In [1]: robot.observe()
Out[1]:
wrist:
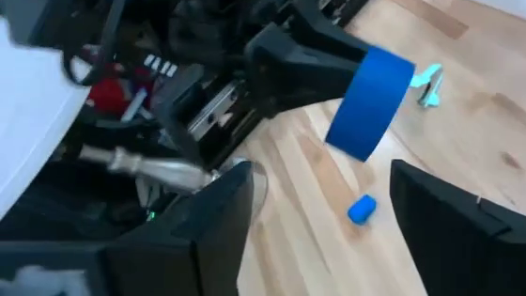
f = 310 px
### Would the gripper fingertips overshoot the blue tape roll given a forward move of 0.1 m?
yep

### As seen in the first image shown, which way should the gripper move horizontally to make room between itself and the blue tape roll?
left

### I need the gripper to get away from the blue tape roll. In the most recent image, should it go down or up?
down

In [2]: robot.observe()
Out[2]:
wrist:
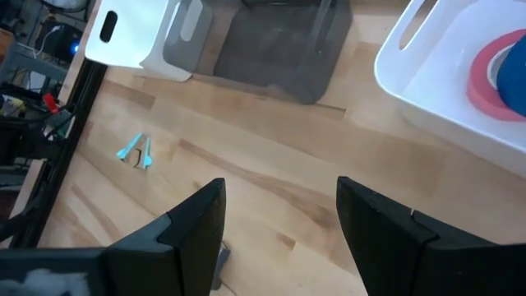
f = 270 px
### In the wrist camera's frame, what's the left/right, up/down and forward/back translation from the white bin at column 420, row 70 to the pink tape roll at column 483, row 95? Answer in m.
right: 0.018, then down: 0.031, then back: 0.047

